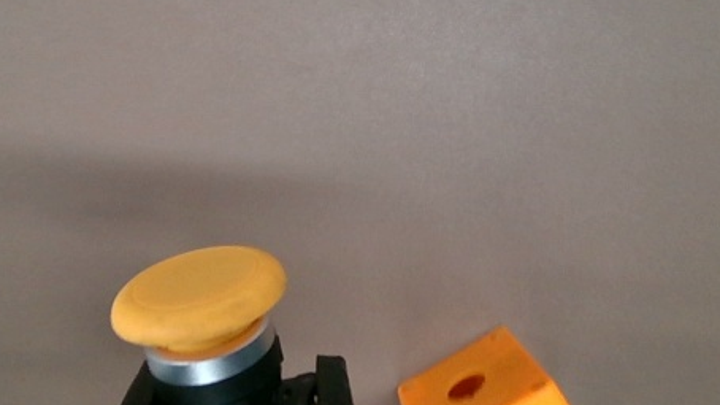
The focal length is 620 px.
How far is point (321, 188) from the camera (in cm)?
33.6
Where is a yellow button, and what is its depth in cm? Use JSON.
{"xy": [195, 299], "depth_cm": 13.1}
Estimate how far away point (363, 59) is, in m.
0.33
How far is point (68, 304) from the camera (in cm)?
35.0
